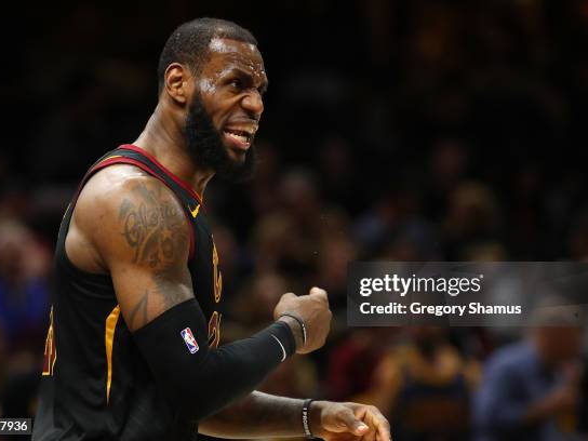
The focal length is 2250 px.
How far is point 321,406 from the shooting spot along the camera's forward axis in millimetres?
7043

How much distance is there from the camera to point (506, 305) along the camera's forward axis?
7.06 meters

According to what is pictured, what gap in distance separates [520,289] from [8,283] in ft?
15.0

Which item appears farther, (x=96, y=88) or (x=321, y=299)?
(x=96, y=88)

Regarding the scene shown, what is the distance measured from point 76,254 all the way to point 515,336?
3923 mm

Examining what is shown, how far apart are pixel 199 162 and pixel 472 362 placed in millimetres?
3247

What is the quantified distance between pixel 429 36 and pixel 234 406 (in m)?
9.69

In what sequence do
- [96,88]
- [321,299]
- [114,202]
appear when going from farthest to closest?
1. [96,88]
2. [321,299]
3. [114,202]

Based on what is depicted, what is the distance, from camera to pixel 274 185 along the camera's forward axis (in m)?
13.0

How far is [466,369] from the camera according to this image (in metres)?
9.70

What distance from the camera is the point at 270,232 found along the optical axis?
1029 centimetres

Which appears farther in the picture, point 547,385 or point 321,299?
point 547,385

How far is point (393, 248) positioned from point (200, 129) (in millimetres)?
2711

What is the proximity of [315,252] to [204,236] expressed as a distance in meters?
2.01

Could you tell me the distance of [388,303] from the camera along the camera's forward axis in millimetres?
7102

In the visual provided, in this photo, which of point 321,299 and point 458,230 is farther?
point 458,230

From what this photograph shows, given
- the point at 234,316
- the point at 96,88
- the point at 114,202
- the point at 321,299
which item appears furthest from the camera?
the point at 96,88

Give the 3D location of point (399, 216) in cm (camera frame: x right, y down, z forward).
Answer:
(53, -2, 1135)

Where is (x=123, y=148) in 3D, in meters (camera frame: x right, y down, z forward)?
(-0.49, -0.21, 6.52)

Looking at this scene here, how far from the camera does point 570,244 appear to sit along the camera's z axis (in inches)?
345

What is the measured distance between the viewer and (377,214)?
38.7 ft

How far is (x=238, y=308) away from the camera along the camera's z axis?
880cm

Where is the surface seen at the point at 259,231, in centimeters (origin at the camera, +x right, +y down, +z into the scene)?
(-16, 5, 1055)
